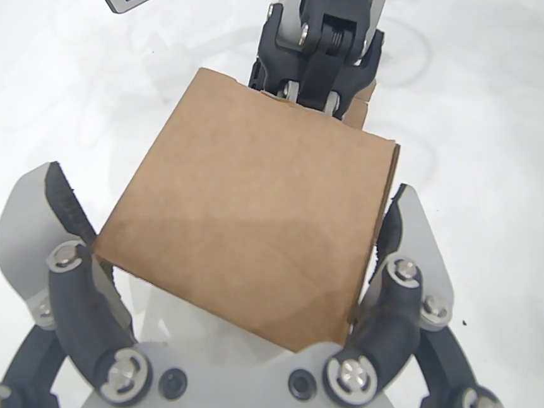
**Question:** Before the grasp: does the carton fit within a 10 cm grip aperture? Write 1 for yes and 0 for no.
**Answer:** 1

